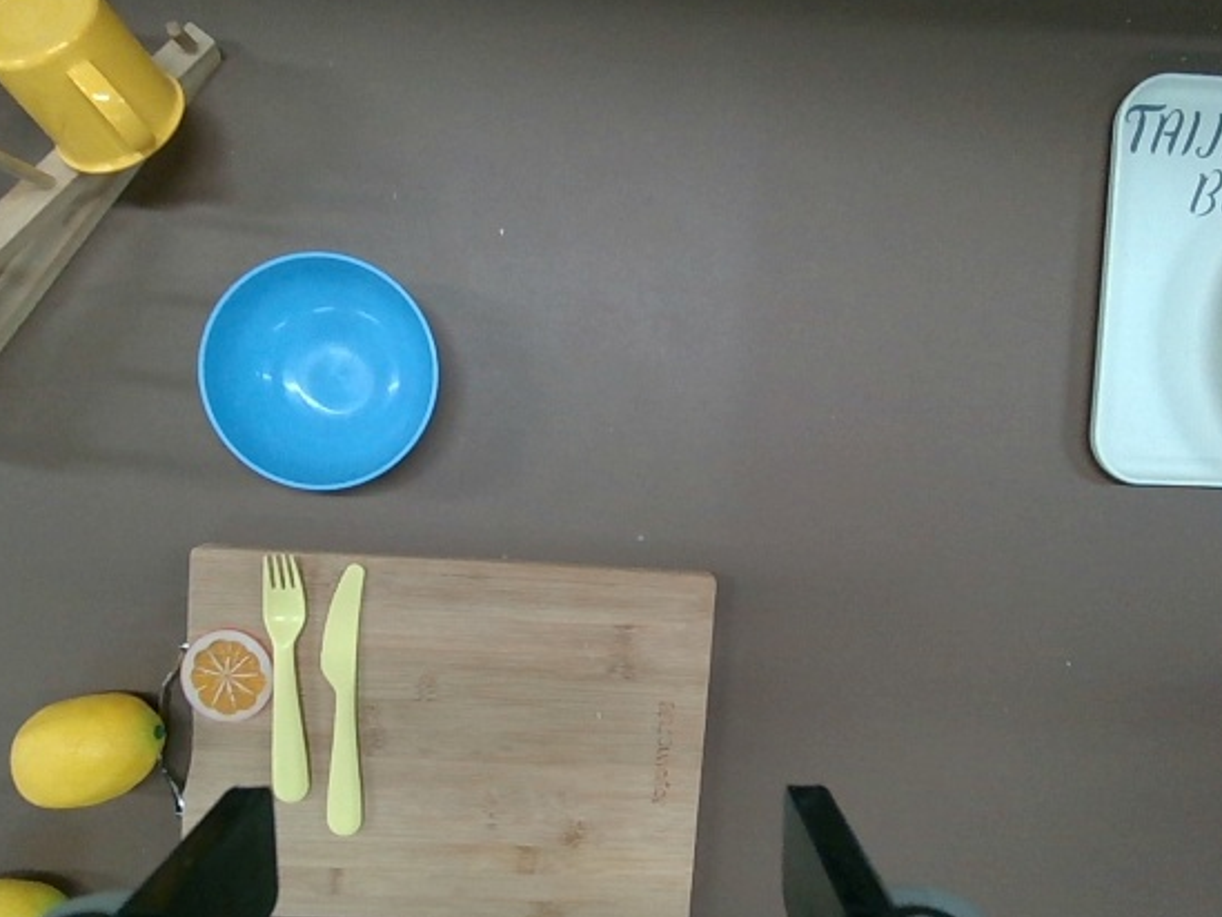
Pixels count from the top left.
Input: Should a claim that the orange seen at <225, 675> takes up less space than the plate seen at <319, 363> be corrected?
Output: No
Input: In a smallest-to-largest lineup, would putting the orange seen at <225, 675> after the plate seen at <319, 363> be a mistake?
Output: Yes
